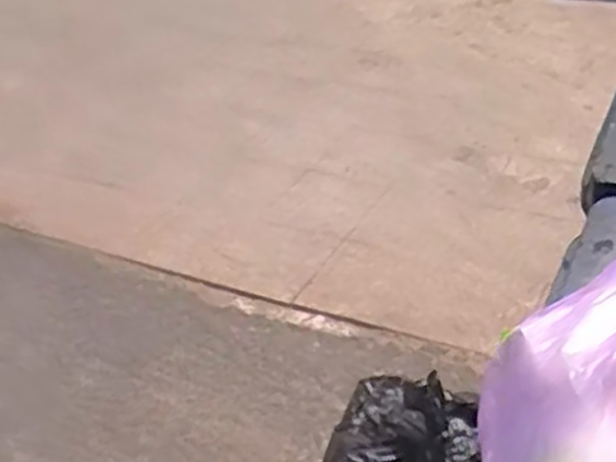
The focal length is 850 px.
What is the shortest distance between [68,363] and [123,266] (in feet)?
1.05

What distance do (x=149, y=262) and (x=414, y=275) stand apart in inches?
27.79

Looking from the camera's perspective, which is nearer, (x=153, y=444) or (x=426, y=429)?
(x=426, y=429)

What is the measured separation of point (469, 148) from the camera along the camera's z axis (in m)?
2.55

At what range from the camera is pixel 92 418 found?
186.5 cm

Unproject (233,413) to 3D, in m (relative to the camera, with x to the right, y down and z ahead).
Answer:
(-0.160, 0.396, 1.861)

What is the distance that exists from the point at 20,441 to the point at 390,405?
889mm

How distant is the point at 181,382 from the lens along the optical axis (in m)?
1.92

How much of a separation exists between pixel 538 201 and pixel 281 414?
0.92 meters

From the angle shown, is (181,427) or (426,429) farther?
(181,427)

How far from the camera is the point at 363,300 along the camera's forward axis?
7.057ft

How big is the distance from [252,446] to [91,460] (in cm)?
32.9

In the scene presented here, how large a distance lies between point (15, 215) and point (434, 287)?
45.63 inches

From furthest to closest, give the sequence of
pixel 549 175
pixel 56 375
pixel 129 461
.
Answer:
pixel 549 175
pixel 56 375
pixel 129 461

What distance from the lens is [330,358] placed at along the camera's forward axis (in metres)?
1.94

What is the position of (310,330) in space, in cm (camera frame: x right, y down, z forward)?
(0.8, 23.8, 202.1)

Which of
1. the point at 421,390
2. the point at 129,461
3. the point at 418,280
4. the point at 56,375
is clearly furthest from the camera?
the point at 418,280

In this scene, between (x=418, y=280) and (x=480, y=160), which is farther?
(x=480, y=160)

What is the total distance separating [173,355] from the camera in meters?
1.99

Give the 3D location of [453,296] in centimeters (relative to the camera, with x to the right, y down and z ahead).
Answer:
(37.9, 17.1, 218.0)

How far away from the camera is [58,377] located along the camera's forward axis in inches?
77.70

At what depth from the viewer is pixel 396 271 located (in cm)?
218.7

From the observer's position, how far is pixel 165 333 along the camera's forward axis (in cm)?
204.4
